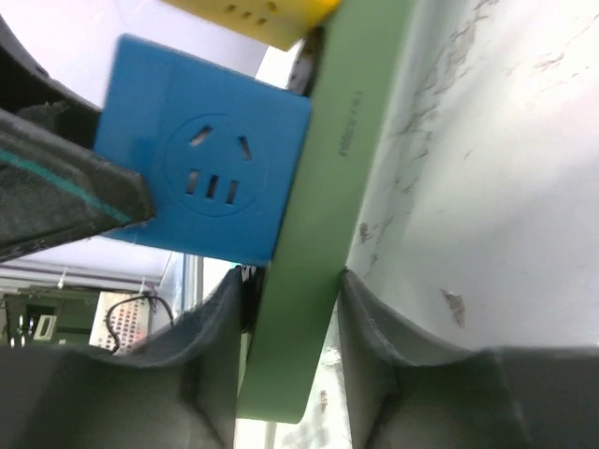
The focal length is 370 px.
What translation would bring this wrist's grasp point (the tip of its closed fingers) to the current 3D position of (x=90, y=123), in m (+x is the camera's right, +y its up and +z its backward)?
(-0.088, 0.065, -0.008)

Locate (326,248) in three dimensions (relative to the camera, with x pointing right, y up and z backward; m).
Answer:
(0.010, -0.008, -0.126)

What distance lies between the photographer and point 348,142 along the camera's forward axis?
0.395 feet

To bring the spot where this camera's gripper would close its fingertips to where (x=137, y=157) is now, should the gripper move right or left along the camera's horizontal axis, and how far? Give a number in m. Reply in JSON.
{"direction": "left", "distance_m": 0.044}

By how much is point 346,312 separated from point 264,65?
354 millimetres

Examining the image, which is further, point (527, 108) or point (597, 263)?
point (527, 108)

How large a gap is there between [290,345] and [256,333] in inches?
0.53

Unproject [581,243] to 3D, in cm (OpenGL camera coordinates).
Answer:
(7.3, -0.5, -9.3)

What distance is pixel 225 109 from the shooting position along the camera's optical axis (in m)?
0.108

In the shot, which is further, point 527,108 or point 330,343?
point 330,343

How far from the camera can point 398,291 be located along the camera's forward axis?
5.87 inches

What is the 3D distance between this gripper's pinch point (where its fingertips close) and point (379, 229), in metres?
0.047

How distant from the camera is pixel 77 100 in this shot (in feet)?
0.508

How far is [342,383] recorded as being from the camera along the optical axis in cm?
10.4

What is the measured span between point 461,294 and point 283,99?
86mm

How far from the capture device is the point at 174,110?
10.4 centimetres

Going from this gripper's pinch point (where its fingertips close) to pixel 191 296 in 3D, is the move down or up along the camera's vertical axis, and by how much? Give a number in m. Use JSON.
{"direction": "down", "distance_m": 0.074}

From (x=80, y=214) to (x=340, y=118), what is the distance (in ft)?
0.266

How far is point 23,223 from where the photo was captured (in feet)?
0.311

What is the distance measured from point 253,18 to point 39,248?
0.325ft

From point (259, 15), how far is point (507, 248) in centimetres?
11.1

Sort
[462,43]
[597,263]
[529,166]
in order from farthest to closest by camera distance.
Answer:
[462,43] > [529,166] > [597,263]

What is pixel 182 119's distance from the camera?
0.104 m

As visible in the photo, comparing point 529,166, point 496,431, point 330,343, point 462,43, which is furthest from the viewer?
point 330,343

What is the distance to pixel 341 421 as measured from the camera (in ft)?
0.545

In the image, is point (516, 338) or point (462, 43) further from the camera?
point (462, 43)

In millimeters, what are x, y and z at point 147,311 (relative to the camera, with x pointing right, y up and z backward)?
(-323, -184, -780)
